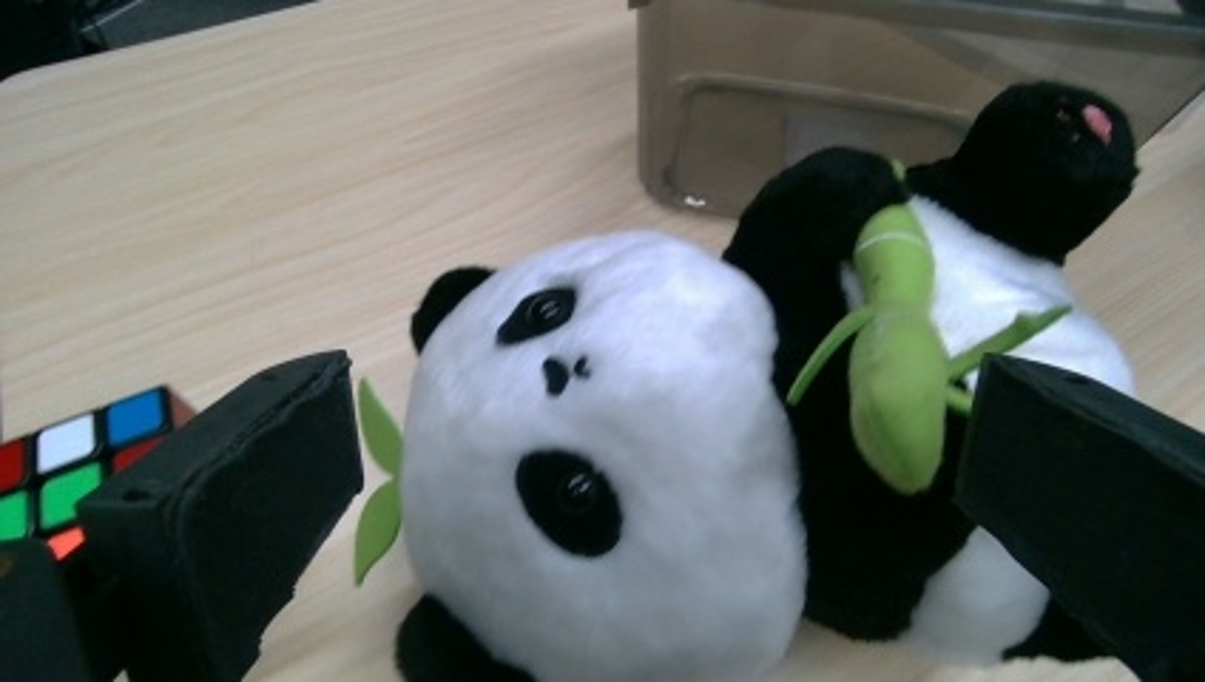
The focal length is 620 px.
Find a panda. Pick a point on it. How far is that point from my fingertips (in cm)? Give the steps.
Where the fingertips would meet: pixel (655, 382), depth ≈ 11.4 cm
Panda: pixel (609, 541), depth ≈ 13.9 cm
Ahead = object depth - fingertip depth = 13.9 - 11.4 = 2.5 cm
Right of the fingertips ≈ -0.8 cm
Down from the fingertips ≈ 3.7 cm
Total distance = √(ahead² + right² + down²) = √(2.5² + (-0.8)² + 3.7²) = 4.5 cm
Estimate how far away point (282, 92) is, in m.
0.373
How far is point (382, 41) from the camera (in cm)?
40.6
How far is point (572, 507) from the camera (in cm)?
14.2
